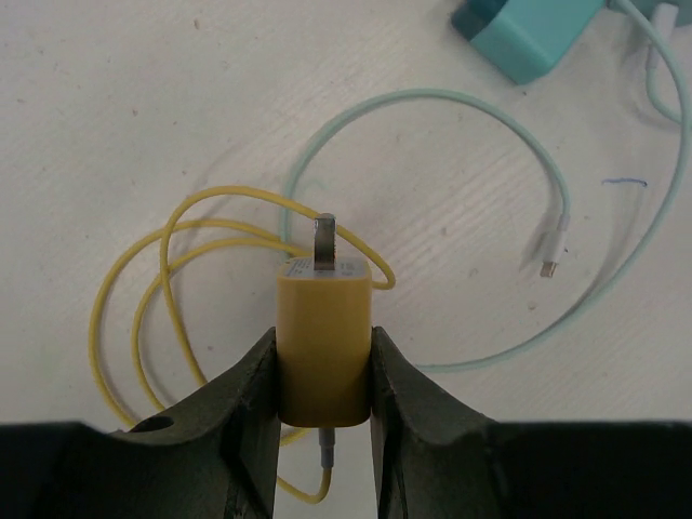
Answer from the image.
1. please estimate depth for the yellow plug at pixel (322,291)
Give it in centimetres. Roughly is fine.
11 centimetres
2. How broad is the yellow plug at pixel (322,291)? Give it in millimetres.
26 millimetres
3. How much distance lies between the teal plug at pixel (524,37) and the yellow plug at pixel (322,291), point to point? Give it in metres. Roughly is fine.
0.13 metres
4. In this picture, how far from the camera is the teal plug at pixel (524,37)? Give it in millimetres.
161 millimetres
